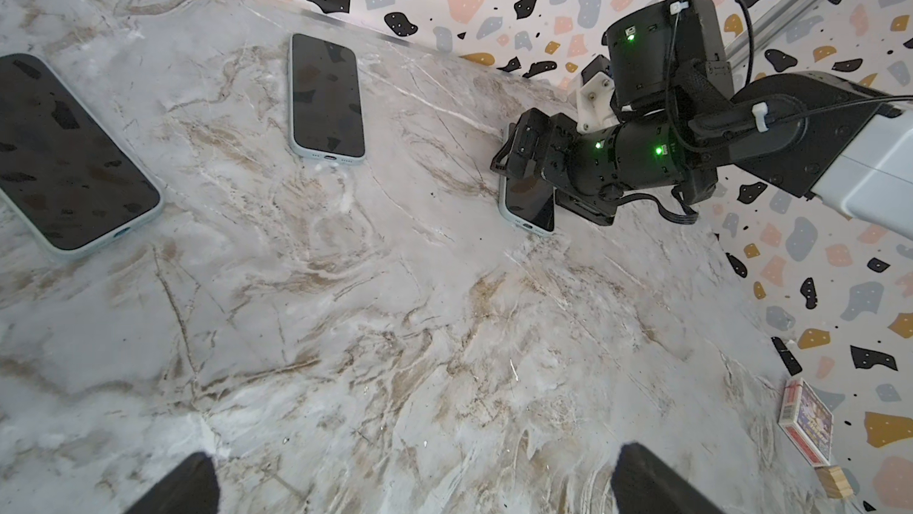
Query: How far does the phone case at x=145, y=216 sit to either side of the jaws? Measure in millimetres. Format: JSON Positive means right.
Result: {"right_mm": -186}
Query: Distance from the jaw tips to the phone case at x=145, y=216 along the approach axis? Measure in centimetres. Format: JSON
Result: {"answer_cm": 20.6}
